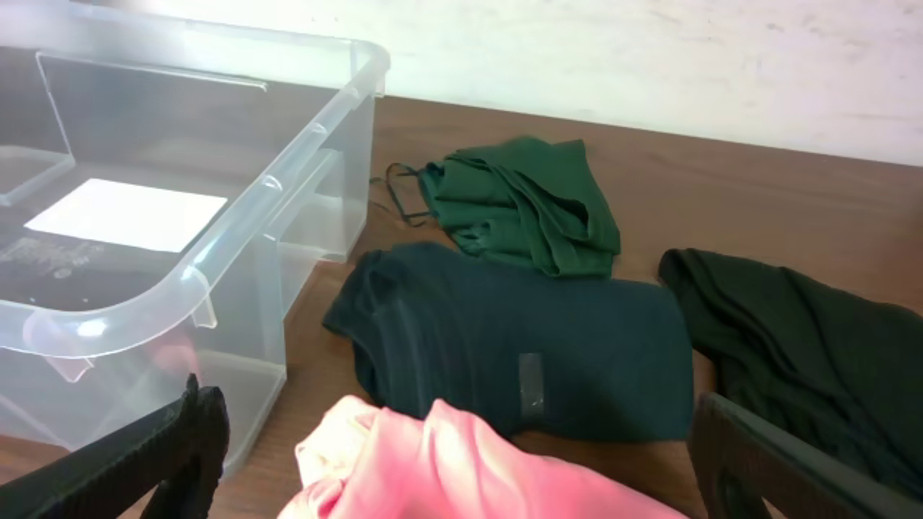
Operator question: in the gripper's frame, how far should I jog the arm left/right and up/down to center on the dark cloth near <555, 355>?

0.054 metres right / 0.086 metres down

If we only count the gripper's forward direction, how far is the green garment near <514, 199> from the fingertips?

Approximately 0.263 metres

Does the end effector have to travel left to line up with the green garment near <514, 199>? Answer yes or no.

No

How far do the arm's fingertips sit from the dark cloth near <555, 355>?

Approximately 0.176 metres

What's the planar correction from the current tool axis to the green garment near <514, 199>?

0.040 metres right / 0.034 metres down

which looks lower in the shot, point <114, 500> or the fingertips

Point <114, 500>

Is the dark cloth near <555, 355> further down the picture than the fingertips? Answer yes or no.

No

